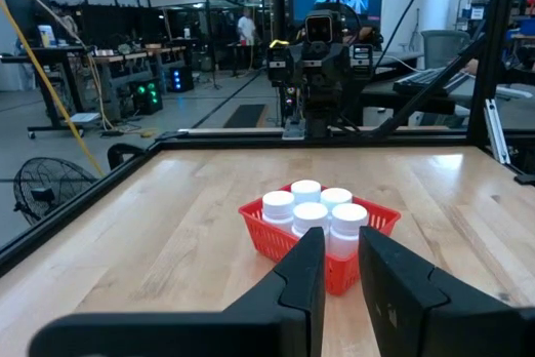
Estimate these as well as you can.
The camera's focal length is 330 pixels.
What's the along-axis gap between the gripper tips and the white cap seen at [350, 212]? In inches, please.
8.4 in.

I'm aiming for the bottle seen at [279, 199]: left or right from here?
Left.

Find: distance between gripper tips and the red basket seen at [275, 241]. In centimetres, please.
25.3 cm.

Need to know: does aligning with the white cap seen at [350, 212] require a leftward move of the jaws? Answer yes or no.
No.

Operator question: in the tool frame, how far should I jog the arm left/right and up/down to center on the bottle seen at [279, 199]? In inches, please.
Left: 1.7 in and down: 3.7 in.

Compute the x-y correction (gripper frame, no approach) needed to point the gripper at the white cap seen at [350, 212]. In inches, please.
Right: 1.3 in and down: 3.7 in.

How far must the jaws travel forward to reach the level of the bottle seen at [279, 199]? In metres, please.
0.246 m.

